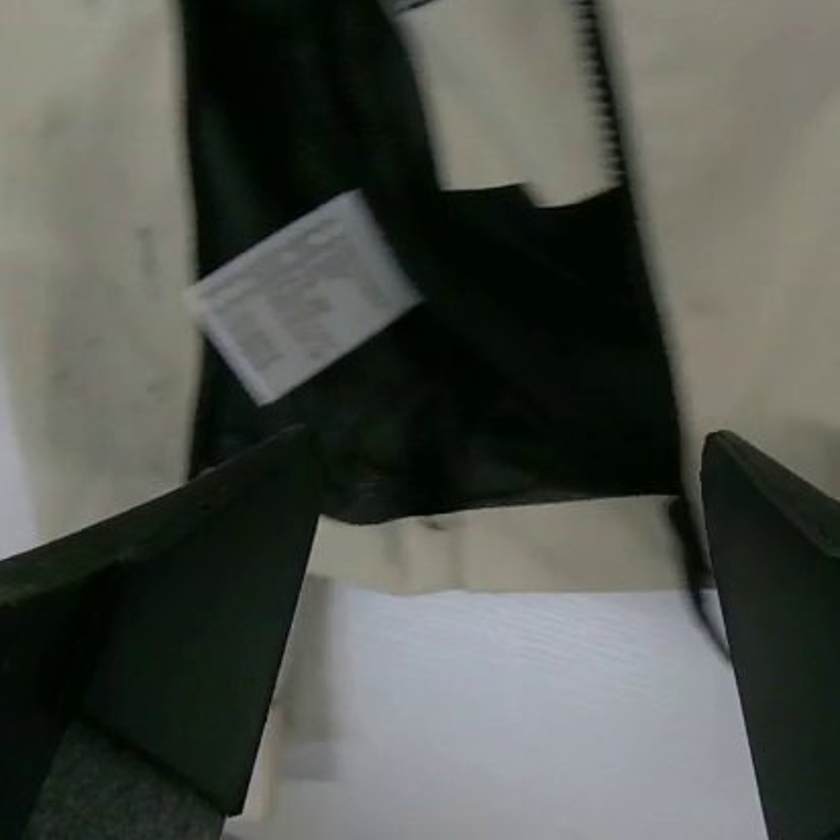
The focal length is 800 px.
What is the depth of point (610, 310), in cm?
22.8
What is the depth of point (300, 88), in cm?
24.1
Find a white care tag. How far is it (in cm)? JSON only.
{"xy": [302, 294], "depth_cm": 24.1}
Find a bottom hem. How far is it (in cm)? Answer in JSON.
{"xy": [522, 545], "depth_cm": 24.9}
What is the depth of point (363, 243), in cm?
24.4
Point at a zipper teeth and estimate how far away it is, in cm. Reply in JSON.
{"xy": [594, 66], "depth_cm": 19.6}
